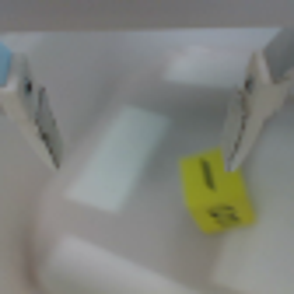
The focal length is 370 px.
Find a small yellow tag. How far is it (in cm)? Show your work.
Position in the image: (211, 190)
Edges: (186, 201), (242, 182)
Span in pixels = √((242 − 186)² + (201 − 182)²) = 59 px
Actual span ≈ 3.5 cm
Depth = focal length × actual span ÷ span in pixels = 370 × 3.5 ÷ 59 = 21.9 cm
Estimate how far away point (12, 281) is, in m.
0.253
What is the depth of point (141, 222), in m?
0.262
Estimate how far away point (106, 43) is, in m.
0.349
